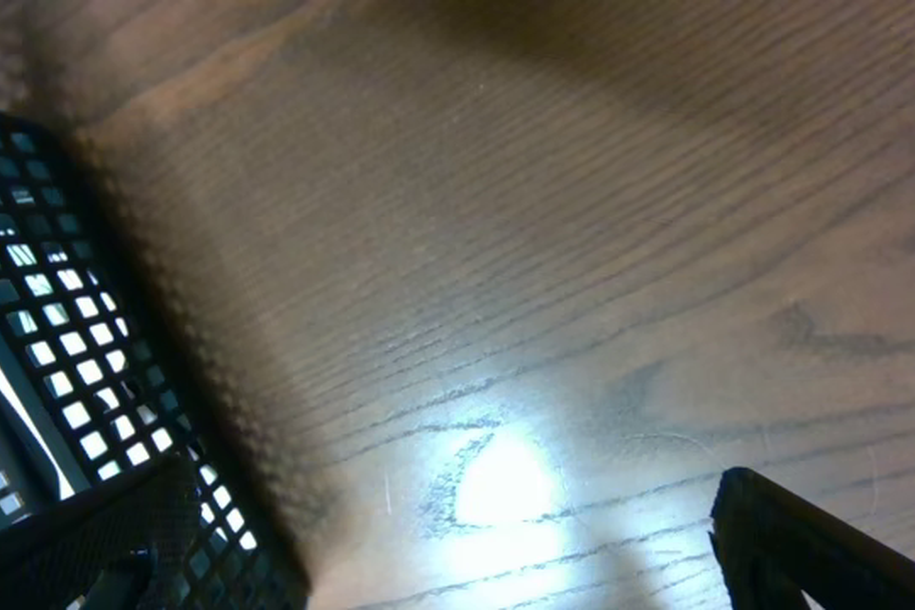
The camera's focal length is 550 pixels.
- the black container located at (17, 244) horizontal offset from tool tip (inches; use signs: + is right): -6
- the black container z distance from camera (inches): 8
